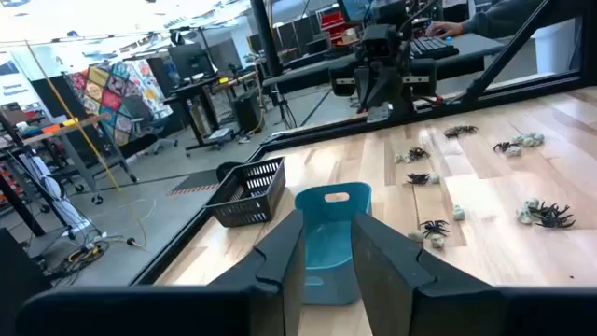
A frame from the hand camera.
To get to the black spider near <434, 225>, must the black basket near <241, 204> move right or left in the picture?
Right.
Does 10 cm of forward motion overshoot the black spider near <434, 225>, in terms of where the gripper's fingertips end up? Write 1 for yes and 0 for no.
0
